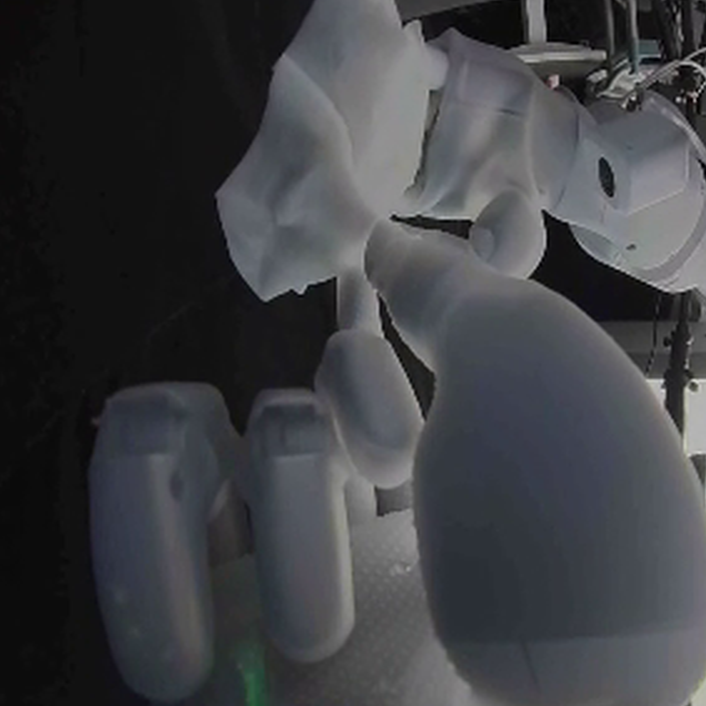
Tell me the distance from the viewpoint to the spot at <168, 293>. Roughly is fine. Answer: 51 cm.
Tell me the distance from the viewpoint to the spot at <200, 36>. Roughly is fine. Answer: 51 cm.
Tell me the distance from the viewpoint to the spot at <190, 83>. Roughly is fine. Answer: 51 cm.
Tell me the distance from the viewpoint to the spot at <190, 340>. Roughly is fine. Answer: 56 cm.
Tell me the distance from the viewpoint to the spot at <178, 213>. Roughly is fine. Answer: 52 cm.
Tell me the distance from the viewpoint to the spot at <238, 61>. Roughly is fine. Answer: 59 cm.
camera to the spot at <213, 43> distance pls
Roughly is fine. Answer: Estimated at 53 cm.
